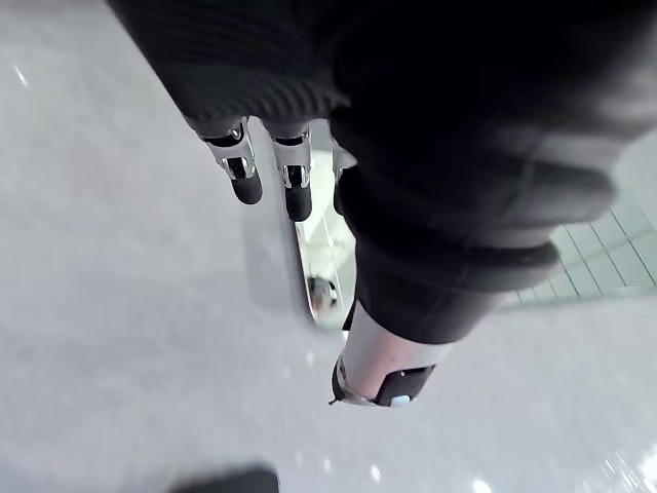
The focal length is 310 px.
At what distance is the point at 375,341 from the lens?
8.0 centimetres

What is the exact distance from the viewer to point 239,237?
9.35 inches

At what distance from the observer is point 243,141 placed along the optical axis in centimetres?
13.2

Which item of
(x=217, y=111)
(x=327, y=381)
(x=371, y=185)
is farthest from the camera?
(x=327, y=381)

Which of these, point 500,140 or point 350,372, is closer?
point 500,140

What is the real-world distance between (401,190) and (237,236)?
203 mm

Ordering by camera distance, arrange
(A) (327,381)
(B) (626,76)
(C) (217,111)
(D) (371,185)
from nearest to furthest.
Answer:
(B) (626,76), (D) (371,185), (C) (217,111), (A) (327,381)

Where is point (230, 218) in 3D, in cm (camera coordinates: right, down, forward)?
(-8.4, -3.2, 24.4)

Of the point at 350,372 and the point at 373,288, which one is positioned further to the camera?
the point at 350,372

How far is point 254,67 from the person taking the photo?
0.216ft

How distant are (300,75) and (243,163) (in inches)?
3.53

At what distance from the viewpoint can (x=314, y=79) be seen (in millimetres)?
62

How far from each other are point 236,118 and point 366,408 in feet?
0.602

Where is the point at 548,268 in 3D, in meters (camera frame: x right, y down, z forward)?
(0.041, 0.002, 0.061)

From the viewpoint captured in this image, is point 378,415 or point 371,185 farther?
point 378,415

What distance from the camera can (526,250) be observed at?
0.058 m

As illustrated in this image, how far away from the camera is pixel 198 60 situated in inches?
2.64

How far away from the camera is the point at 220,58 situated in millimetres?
65

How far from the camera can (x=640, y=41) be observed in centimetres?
3.6

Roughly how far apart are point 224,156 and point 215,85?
66mm

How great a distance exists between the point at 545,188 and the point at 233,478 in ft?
0.611

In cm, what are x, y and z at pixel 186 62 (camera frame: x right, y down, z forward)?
(-3.3, -4.3, 6.8)
